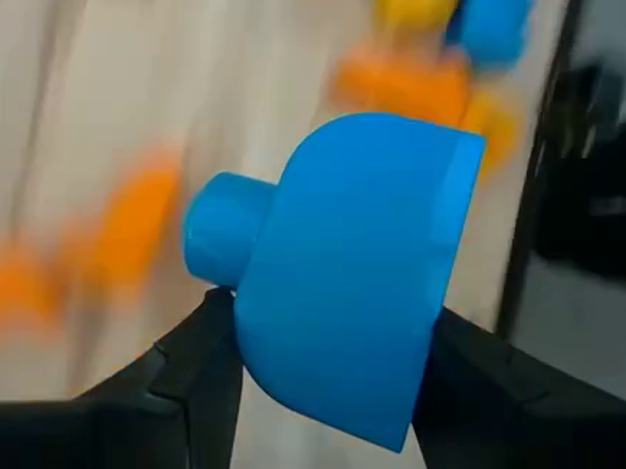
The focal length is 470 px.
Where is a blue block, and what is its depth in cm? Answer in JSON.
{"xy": [333, 243], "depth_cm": 8.6}
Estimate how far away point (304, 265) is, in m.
0.086
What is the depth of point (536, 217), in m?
0.389
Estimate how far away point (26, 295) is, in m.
0.313
